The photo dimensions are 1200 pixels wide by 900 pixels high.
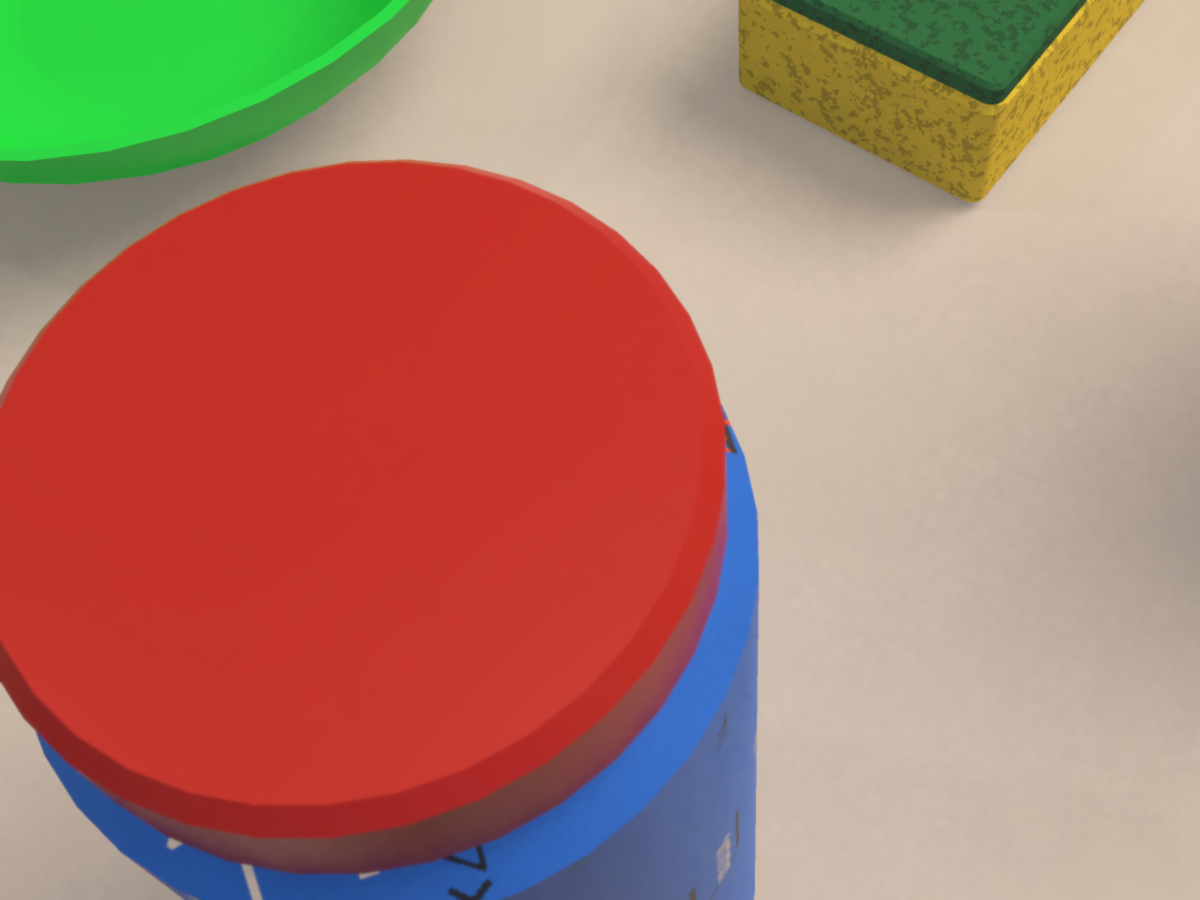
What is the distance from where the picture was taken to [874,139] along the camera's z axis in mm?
332

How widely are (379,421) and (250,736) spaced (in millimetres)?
30

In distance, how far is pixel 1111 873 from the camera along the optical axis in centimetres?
25.9

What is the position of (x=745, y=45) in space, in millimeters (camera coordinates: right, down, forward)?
(32, -88, 336)

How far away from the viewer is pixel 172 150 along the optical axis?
303 millimetres

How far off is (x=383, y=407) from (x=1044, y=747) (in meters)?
0.175

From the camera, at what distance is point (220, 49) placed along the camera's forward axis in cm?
36.5

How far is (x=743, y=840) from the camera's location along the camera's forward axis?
198 millimetres

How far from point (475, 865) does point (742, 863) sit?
0.268 feet

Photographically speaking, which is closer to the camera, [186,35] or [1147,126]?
[1147,126]

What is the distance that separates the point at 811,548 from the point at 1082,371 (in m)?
0.067

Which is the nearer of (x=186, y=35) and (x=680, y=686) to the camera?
(x=680, y=686)

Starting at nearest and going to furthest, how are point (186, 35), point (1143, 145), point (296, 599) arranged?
point (296, 599) < point (1143, 145) < point (186, 35)

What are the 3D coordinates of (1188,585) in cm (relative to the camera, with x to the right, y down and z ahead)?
(10.8, 2.5, 28.3)

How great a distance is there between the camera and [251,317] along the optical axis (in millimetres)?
142

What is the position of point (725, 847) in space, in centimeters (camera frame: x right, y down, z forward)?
(1.5, 4.7, 18.2)

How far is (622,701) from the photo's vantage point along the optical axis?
0.405 ft

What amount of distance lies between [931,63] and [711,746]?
196mm

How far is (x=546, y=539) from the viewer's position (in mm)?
128

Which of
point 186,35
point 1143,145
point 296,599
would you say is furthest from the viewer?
point 186,35

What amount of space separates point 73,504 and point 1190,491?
224 mm

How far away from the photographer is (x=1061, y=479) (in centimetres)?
29.6
